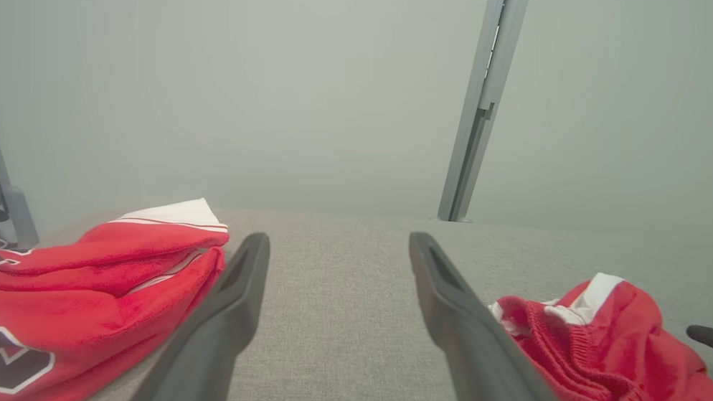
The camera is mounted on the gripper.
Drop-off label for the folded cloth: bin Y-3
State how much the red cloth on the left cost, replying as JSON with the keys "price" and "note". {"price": null, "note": "The price can't be told from the photo."}
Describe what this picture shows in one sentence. Two gripper fingers reach over a grey surface with crumpled red and white cloth items on the left and right, in front of a pale backdrop with a metal post.
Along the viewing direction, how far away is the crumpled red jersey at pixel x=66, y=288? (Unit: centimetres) 21.4 cm
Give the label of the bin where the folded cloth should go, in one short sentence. The folded cloth should go in bin Y-3.
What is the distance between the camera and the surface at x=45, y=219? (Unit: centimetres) 74.1 cm
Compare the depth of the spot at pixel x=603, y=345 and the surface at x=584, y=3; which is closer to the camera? The spot at pixel x=603, y=345
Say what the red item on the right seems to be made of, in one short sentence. It seems to be made of soft fabric.
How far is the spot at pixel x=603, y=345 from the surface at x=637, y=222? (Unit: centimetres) 76.4 cm
